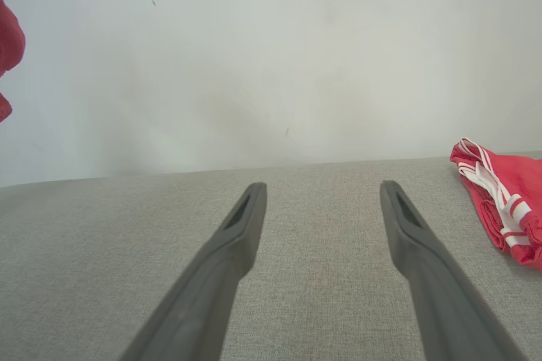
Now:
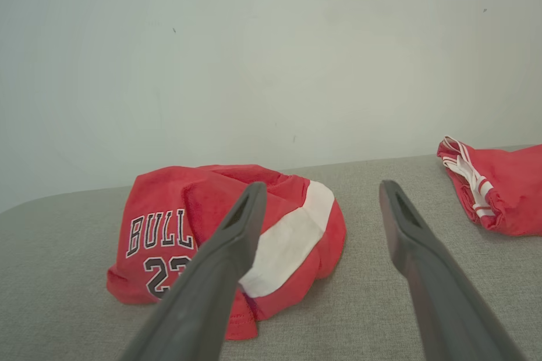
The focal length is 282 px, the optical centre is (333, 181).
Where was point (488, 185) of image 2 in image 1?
[524, 205]
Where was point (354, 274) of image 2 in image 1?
[348, 318]
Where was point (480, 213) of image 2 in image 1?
[511, 240]
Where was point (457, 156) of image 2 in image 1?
[475, 162]
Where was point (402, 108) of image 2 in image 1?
[409, 102]
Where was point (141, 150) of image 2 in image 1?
[115, 137]
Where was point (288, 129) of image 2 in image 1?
[280, 121]
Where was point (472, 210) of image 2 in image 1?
[499, 234]
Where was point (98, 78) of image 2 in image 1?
[67, 54]
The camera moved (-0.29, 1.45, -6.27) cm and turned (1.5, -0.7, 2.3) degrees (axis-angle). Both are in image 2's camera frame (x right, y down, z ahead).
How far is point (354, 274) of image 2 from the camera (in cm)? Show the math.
Same point in image 1: (348, 318)
Lens distortion: small
Corrected for the turn = (348, 318) rotated by (-1.5, 0.7, -2.3) degrees = (357, 327)
Shift in y = 327 - 274 = 53 px
Pixels from centre = 327 - 181 = 146 px
Depth = (focal length * move down - pixels from centre * move ahead) / shift = (282 * 1.45 - 146 * (-6.27)) / 53 = (408.9 - (-915.42)) / 53 = 1324.32 / 53 = 25.0 cm
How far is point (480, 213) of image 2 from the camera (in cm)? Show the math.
Same point in image 1: (511, 240)
Lens distortion: small
Corrected for the turn = (511, 240) rotated by (-1.5, 0.7, -2.3) degrees = (519, 241)
Shift in x = 519 - 480 = 39 px
Pixels from centre = 519 - 333 = 186 px
Depth = (focal length * move right - pixels from centre * move ahead) / shift = (282 * (-0.29) - 186 * (-6.27)) / 39 = (-81.78 - (-1166.22)) / 39 = 1084.44 / 39 = 27.8 cm
